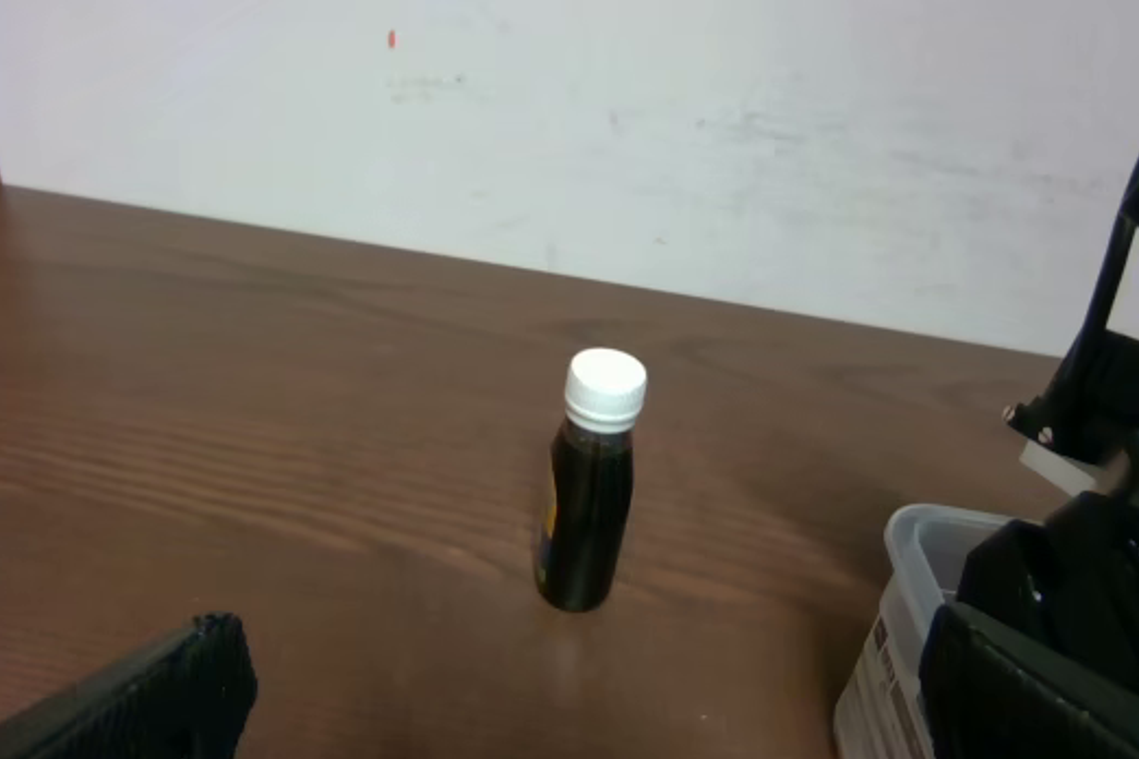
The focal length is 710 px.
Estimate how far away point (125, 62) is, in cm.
56.7
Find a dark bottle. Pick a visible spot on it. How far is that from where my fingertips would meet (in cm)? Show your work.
Where the fingertips would meet: pixel (564, 645), depth ≈ 9.5 cm
Dark bottle: pixel (605, 382), depth ≈ 26.0 cm
Forward = object depth - fingertip depth = 26.0 - 9.5 = 16.5 cm
Right of the fingertips ≈ 1.3 cm
Down from the fingertips ≈ -3.8 cm
Straight-line distance = √(forward² + right² + down²) = √(16.5² + 1.3² + (-3.8)²) = 17.0 cm
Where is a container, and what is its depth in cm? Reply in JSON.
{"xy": [937, 533], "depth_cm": 23.0}
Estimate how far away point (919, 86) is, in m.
0.514
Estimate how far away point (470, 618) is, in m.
0.300
